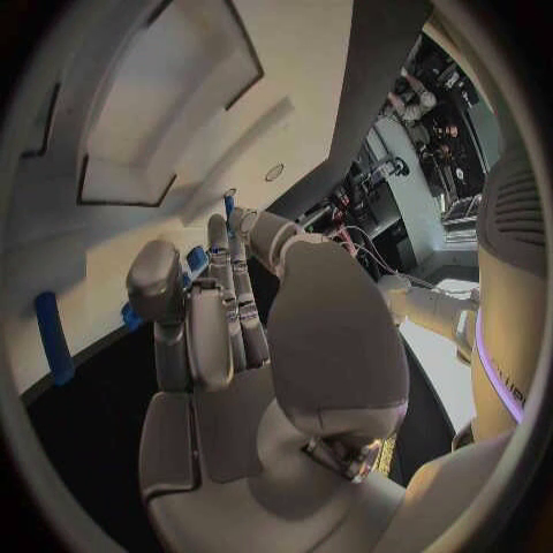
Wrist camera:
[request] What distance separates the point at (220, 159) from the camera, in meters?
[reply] Around 0.086 meters.
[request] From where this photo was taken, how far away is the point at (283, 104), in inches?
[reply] The camera is 3.0 inches from the point at (283, 104).
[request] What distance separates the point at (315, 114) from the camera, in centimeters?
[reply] Around 10.1 centimeters.
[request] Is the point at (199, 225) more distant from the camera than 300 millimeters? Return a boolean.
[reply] false
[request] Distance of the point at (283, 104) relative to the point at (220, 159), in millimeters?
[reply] I get 51 millimeters.
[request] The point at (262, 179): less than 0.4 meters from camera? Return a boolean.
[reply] true
